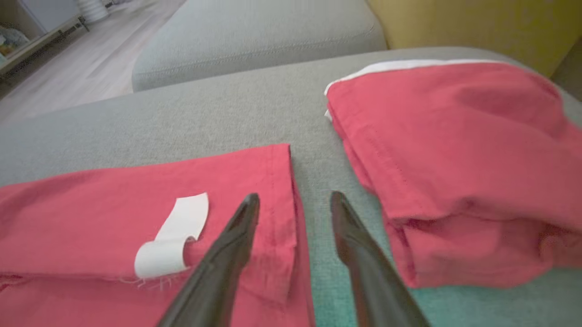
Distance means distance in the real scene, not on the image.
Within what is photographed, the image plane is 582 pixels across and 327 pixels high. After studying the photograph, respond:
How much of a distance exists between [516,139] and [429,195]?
0.063 metres

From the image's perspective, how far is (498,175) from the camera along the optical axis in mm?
104

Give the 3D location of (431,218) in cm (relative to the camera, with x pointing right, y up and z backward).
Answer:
(6.8, -1.8, -10.8)

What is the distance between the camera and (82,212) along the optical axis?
15.2cm

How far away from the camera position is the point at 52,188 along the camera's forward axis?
0.166 meters

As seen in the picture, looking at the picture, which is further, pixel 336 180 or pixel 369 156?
pixel 336 180

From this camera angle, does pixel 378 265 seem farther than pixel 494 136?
No

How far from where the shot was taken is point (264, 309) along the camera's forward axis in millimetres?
112

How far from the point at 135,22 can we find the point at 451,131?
9.439ft

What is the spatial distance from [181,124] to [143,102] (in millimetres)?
99

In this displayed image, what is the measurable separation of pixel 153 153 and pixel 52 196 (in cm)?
7.9

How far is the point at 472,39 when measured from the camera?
0.346m

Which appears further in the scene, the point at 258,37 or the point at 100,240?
the point at 258,37

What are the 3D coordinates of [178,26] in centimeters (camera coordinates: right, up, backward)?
(-26.2, 36.1, -50.6)

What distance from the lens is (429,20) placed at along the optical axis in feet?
1.149

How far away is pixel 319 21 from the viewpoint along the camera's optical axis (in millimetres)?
424

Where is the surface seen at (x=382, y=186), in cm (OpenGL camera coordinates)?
(5.1, -0.3, -12.5)

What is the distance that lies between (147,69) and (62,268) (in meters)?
0.461

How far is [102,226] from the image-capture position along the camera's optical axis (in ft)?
0.467

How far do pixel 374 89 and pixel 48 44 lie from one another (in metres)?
3.406

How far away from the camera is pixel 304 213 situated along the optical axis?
14.5cm

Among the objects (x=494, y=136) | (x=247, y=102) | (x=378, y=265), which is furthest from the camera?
(x=247, y=102)

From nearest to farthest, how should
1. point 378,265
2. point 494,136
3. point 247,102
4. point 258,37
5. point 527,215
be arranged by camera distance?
point 378,265
point 527,215
point 494,136
point 247,102
point 258,37
